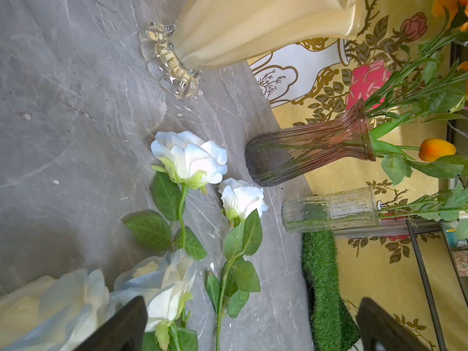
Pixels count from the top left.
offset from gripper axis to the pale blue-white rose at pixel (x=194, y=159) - 5.8 centimetres to the left, 0.8 centimetres up.
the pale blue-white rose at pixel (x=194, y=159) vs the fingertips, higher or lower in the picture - Higher.
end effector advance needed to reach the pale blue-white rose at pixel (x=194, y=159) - 15.8 centimetres.
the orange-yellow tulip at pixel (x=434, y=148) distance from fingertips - 38.4 centimetres.
